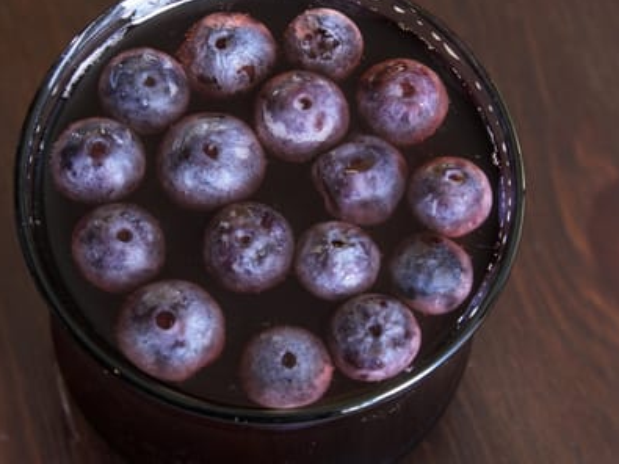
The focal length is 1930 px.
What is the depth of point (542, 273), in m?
0.350
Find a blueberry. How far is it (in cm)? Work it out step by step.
Pixel: (171, 329)
Edge pixels: (118, 325), (224, 333)
Size in the image = sqrt((224 - 118)^2 + (333 - 325)^2) = 106 px
Real size ≈ 1.6 cm
Depth = focal length * real size / size in the image = 1930 * 1.6 / 106 = 29.1 cm
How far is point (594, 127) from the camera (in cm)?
36.2
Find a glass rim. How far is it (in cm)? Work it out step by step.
Pixel: (155, 5)
Edge pixels: (38, 90), (503, 287)
Size in the image = sqrt((503 - 38)^2 + (287 - 90)^2) = 505 px
Real size ≈ 7.7 cm
Depth = focal length * real size / size in the image = 1930 * 7.7 / 505 = 29.4 cm
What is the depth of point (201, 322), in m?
0.282
